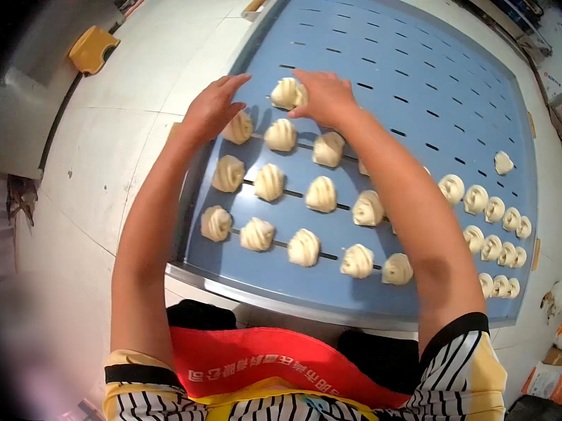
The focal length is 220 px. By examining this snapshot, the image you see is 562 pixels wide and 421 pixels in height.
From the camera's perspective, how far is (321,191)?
345mm

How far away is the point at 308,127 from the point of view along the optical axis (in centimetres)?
41.0

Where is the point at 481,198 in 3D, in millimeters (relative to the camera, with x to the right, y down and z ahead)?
(442, -28, 326)

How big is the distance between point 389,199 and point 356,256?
149 mm

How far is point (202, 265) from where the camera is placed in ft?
1.309

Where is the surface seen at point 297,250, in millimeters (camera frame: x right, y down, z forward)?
(27, 65, 348)

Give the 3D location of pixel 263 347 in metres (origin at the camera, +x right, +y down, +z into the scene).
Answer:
(-0.037, 0.244, 0.330)

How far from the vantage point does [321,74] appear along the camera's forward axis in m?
0.294

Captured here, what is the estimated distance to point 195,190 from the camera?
40.4 centimetres

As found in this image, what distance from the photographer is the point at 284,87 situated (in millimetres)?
372

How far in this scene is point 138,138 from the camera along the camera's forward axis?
0.701 m

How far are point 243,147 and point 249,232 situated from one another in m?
0.175

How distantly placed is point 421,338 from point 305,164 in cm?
34.6

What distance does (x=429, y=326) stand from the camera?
0.157 meters

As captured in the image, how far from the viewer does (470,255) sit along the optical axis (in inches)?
6.11
